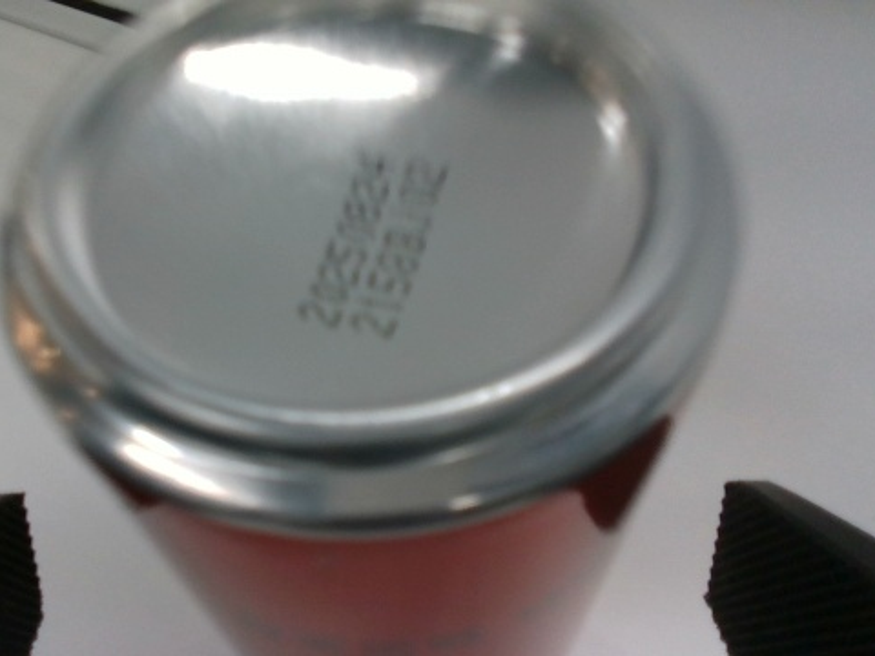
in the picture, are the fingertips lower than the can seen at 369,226 yes
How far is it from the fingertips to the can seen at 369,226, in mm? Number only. 155
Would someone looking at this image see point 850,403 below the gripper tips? no
